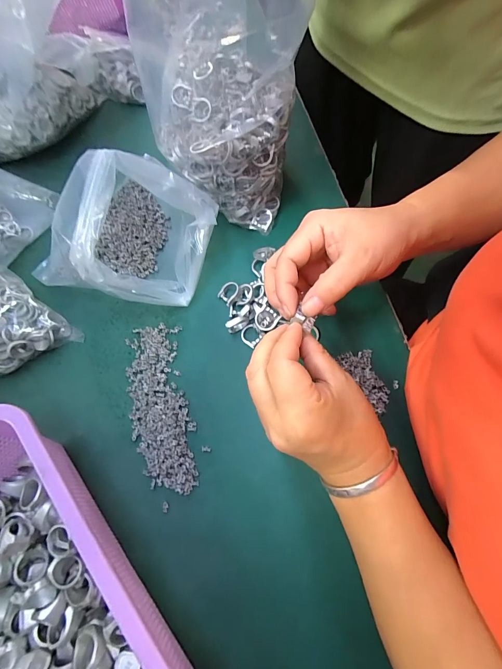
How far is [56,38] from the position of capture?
37.8cm

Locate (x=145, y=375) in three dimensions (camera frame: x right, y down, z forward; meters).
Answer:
(-0.111, 0.043, 0.329)

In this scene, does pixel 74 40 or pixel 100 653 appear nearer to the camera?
pixel 100 653

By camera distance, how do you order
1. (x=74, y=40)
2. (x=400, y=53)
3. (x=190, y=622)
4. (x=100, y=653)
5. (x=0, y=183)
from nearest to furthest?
(x=100, y=653) < (x=190, y=622) < (x=400, y=53) < (x=74, y=40) < (x=0, y=183)

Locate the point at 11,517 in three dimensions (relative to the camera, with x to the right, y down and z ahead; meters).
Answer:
(-0.211, 0.161, 0.276)

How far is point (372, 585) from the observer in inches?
7.81

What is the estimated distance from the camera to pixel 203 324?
0.347 m

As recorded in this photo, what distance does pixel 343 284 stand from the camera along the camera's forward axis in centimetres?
21.4

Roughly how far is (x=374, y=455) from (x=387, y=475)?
0.060 feet

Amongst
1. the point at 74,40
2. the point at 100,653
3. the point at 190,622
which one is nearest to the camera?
the point at 100,653

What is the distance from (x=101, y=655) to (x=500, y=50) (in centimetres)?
58.1

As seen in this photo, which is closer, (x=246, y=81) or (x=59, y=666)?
(x=59, y=666)

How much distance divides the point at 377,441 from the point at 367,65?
0.388 metres

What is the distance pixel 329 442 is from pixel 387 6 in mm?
377

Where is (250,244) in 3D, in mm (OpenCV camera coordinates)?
(-1, -106, 366)

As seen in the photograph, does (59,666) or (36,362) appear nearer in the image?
(59,666)

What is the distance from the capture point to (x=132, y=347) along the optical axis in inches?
13.60

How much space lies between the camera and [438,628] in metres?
0.170

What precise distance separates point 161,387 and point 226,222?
0.678 ft

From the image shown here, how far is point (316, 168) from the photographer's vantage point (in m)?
0.410

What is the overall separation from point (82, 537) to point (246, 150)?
34.0 centimetres

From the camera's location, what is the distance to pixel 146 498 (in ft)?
0.966

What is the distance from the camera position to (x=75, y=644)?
0.805 feet
